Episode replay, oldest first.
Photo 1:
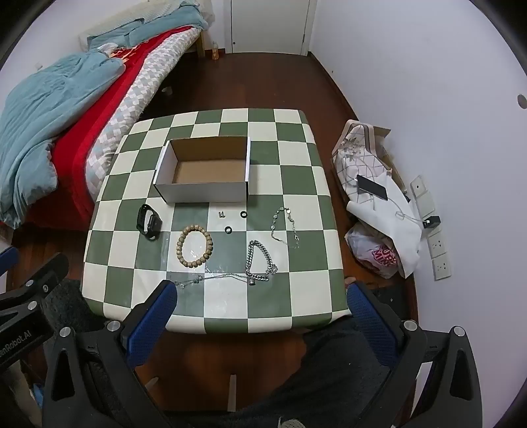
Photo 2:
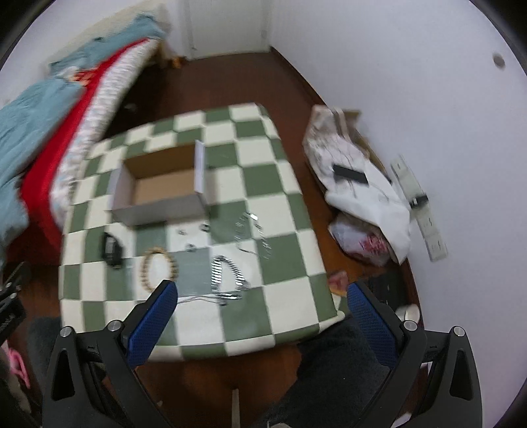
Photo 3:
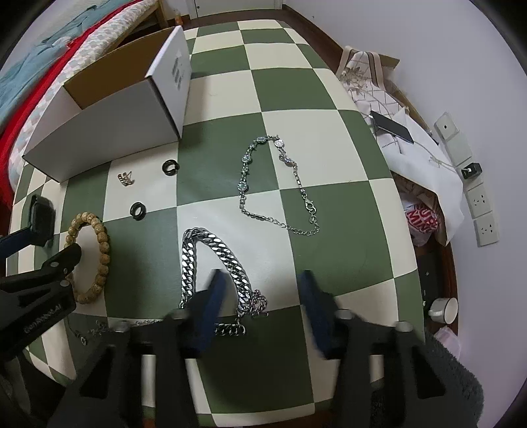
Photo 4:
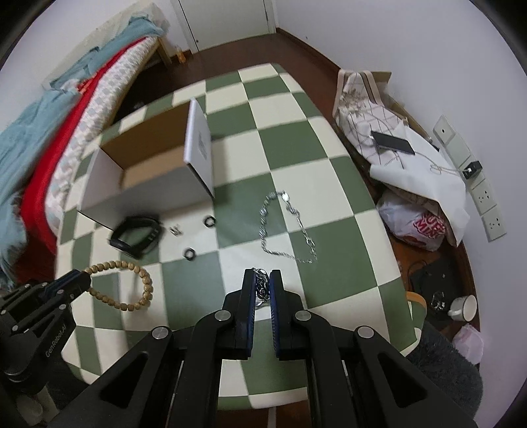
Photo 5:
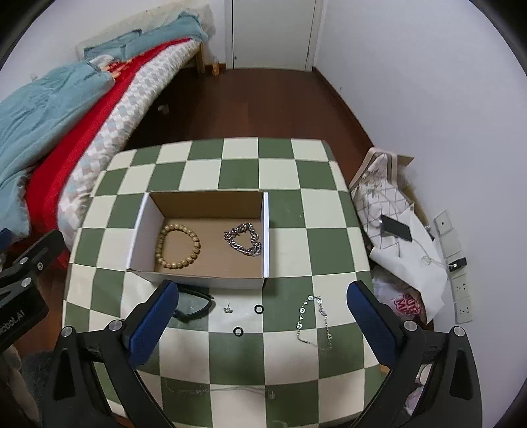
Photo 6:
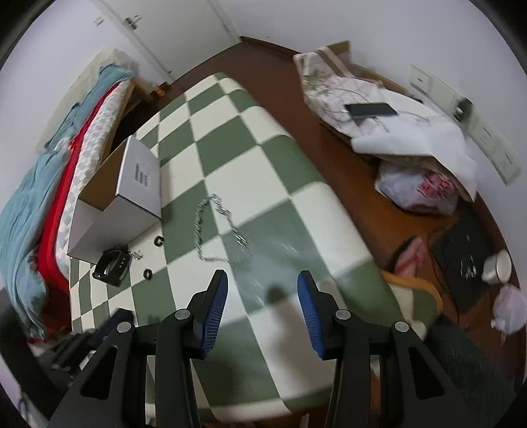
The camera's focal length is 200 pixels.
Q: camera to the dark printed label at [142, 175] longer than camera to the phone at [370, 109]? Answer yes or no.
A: No
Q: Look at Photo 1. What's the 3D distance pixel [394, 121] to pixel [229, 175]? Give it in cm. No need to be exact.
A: 90
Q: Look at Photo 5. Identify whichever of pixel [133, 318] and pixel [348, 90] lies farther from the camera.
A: pixel [348, 90]
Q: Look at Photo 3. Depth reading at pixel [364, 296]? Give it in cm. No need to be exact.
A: 12
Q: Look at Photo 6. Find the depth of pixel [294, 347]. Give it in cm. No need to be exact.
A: 13
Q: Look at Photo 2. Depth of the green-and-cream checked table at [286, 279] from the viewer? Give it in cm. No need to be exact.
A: 32
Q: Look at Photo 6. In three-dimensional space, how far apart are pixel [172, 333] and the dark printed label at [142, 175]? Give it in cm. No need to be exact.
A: 23
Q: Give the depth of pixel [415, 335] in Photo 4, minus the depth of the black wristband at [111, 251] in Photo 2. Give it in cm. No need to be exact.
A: -15
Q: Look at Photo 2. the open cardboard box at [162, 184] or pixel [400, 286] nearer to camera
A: open cardboard box at [162, 184]
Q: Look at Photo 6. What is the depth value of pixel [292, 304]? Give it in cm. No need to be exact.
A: 15
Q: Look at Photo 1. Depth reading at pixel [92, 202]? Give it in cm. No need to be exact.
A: 47
